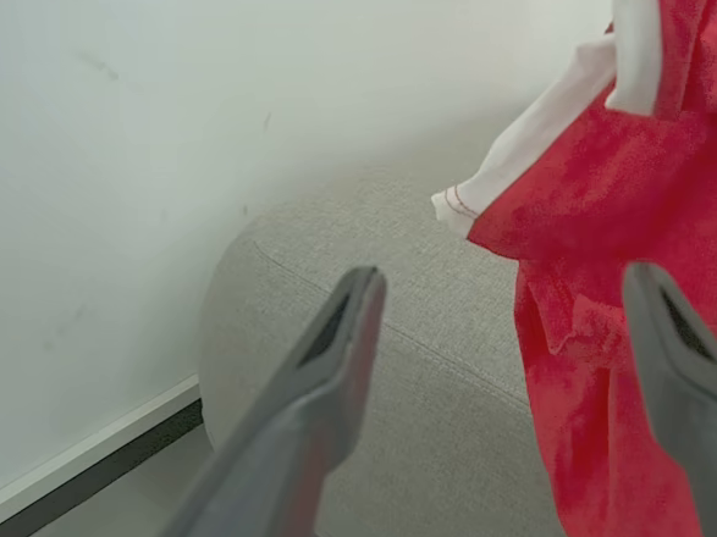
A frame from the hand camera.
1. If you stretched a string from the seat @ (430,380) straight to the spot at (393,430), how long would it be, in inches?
Approx. 1.8 inches.
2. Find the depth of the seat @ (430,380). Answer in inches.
Approx. 16.2 inches.
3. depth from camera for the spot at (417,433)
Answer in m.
Approx. 0.415 meters.
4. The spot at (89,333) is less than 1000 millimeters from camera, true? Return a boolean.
True
